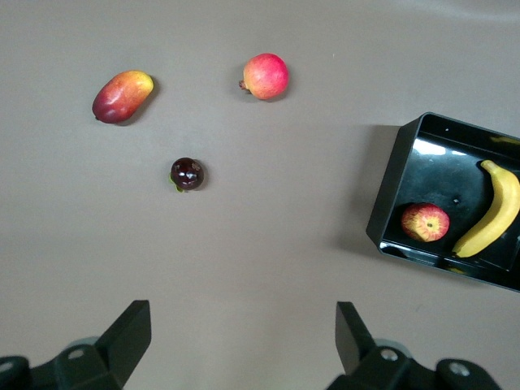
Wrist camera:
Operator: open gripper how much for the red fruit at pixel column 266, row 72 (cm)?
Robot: approximately 7.9 centimeters
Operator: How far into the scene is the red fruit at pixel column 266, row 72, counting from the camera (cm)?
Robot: approximately 52.3 centimeters
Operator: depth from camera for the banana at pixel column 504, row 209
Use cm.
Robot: approximately 56.7 centimeters
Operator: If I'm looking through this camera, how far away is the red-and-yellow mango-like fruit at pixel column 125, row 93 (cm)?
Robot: approximately 55.3 centimeters
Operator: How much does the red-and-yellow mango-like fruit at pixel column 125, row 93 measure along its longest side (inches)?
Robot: approximately 4.7 inches
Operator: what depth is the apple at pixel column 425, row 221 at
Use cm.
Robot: approximately 55.1 centimeters
